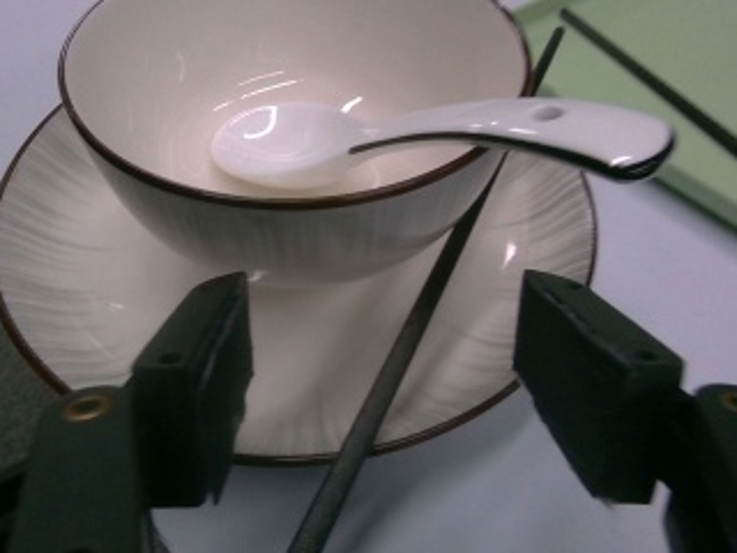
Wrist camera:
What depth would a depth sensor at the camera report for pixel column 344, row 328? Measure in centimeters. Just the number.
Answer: 15.6
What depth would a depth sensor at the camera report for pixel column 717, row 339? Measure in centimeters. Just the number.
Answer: 17.1
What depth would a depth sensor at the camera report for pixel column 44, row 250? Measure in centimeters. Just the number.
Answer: 14.5
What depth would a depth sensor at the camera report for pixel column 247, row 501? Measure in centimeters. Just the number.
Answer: 13.0
